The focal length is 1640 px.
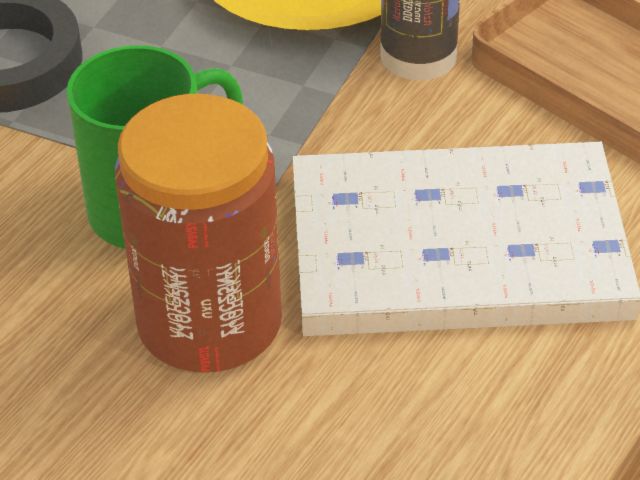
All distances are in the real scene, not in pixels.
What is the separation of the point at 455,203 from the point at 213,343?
19.5 cm

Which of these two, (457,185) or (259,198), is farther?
(457,185)

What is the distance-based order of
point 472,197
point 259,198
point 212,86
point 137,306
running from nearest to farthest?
point 259,198, point 137,306, point 472,197, point 212,86

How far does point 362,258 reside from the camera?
1015mm

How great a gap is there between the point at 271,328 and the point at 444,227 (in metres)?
0.135

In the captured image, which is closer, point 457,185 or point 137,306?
point 137,306

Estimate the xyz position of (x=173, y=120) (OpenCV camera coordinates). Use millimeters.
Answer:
(-81, -66, 909)

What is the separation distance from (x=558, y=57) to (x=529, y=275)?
0.232 metres

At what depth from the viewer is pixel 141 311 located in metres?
0.960

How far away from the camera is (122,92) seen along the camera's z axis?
1.048 meters

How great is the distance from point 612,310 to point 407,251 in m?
0.130

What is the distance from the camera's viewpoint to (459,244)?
40.23 inches

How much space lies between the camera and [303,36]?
1.196 meters

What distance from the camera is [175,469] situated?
36.57 inches

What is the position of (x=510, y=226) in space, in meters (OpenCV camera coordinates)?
(0.120, -0.009, 1.032)

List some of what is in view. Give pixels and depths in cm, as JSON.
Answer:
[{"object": "jar", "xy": [200, 231], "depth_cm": 88.5}]

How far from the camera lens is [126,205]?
89.8 centimetres

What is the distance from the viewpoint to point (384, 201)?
3.443 feet
